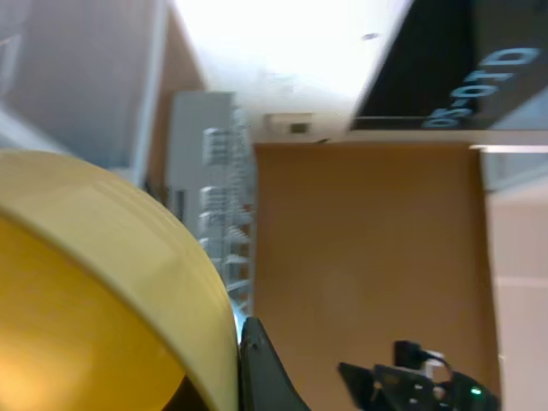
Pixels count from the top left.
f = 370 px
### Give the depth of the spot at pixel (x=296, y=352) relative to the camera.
43.8in

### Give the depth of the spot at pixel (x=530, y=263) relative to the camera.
52.7in

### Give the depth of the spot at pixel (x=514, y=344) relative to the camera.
51.3in

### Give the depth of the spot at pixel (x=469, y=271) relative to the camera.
44.3in

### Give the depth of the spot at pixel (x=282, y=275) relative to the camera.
45.4in

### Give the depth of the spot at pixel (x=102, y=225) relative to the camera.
2.6in

